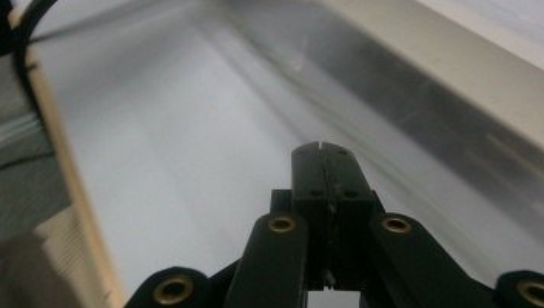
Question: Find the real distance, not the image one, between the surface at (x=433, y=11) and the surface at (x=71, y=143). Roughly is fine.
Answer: 29 cm

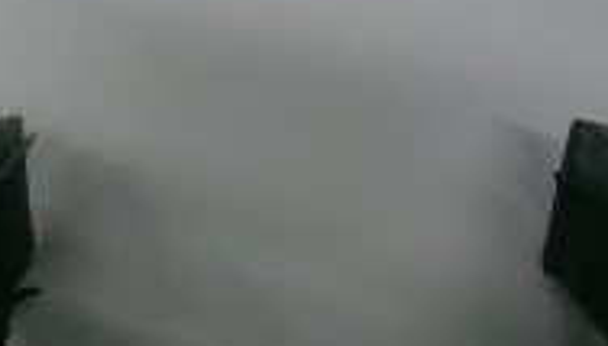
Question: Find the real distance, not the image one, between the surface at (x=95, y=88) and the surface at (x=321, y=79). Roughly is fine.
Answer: 4 cm

